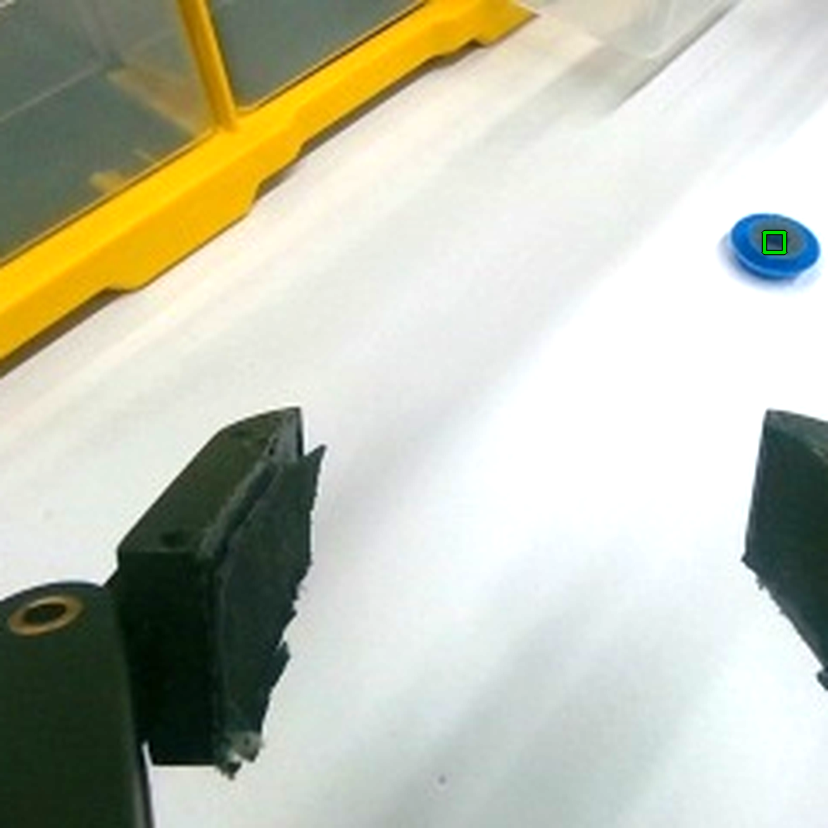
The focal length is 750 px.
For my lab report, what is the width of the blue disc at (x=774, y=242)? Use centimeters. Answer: ~2.8 cm
